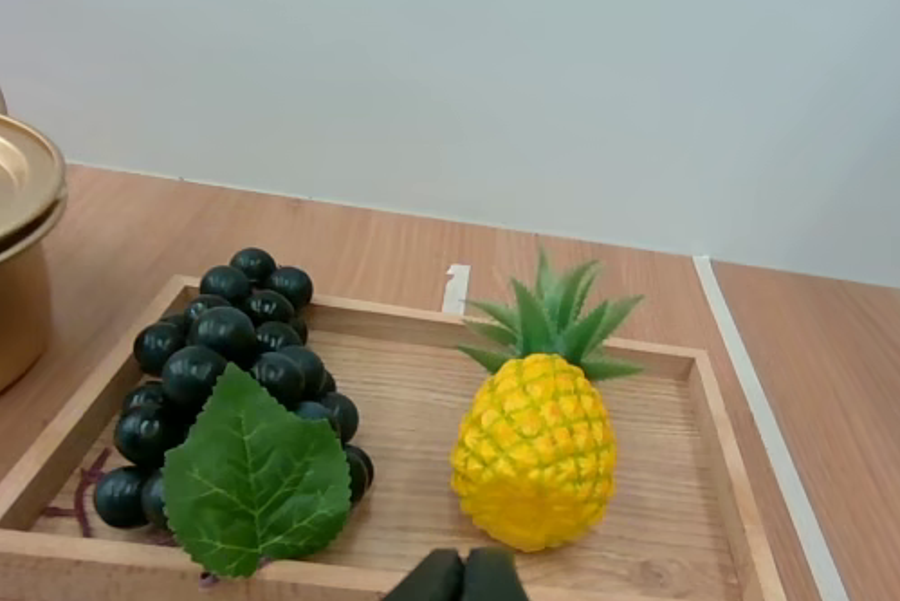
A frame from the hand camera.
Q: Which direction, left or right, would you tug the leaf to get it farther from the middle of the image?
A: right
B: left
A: B
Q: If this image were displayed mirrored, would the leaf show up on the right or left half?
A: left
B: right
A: B
